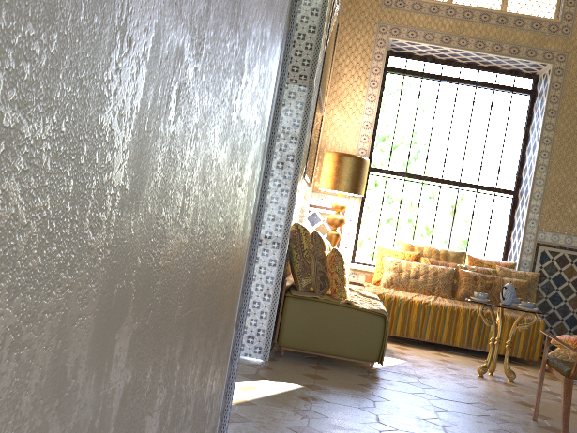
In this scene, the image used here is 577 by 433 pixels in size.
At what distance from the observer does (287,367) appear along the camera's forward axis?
909 cm

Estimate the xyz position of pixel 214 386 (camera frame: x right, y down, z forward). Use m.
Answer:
(-0.44, 1.02, 4.97)

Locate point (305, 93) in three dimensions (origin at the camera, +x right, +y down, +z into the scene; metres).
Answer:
(0.19, -1.37, 9.28)

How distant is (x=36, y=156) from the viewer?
1.57 meters

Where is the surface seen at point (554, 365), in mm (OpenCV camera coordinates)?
(2644, 1490, 8182)

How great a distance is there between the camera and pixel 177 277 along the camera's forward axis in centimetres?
321

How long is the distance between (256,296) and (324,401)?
195 centimetres

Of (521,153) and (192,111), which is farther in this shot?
(521,153)

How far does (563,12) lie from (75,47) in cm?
1372

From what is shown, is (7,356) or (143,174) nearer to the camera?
(7,356)

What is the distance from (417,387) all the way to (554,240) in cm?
589

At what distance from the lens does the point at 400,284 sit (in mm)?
13357

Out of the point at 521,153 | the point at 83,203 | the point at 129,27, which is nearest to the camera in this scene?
the point at 83,203

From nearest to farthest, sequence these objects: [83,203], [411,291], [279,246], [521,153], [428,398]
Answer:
[83,203], [428,398], [279,246], [411,291], [521,153]

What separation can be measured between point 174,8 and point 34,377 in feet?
3.88

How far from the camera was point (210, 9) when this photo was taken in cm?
298

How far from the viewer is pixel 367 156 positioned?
14211mm

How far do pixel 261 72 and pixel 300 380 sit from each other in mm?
4563

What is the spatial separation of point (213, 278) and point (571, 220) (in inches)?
437

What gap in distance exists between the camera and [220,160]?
148 inches

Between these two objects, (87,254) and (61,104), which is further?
(87,254)

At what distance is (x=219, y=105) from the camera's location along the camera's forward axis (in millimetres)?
3486

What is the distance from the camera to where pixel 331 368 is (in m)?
9.52
